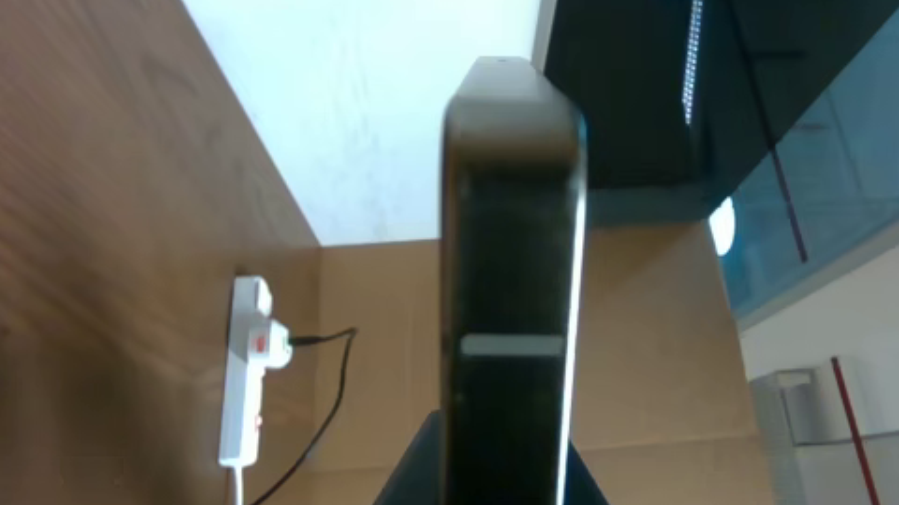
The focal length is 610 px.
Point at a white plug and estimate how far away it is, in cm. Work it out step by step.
Position in the image: (259, 337)
Edges: (250, 464), (264, 283)
Size in the image = √((264 − 250)² + (464 − 283)²) = 182 px
Physical size ≈ 19.9 cm
Depth = focal length × physical size ÷ size in the image = 610 × 19.9 ÷ 182 = 66.7 cm
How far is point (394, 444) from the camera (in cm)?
107.1
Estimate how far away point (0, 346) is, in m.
0.330
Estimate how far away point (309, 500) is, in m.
1.019
